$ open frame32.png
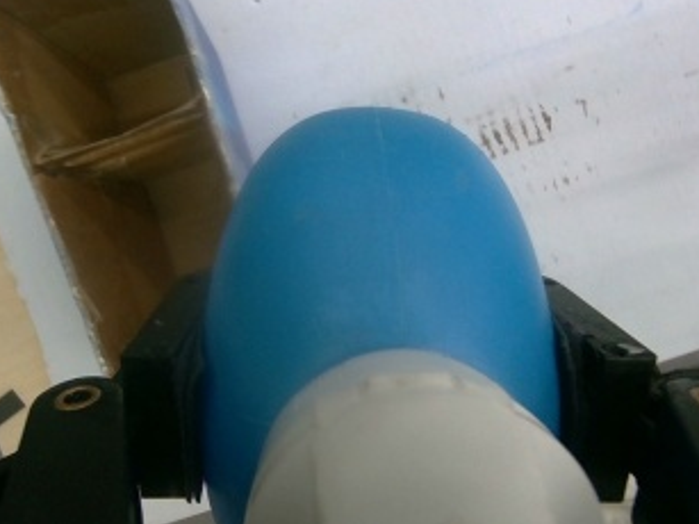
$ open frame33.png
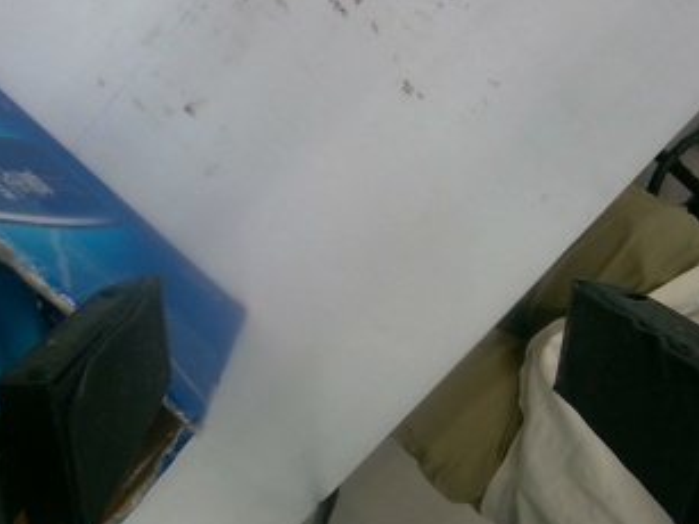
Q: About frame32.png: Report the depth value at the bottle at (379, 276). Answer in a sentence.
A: That's 7.6 centimetres.
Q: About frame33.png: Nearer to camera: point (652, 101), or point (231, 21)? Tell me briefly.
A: point (231, 21)
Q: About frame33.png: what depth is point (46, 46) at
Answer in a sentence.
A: It's about 29.8 centimetres away.
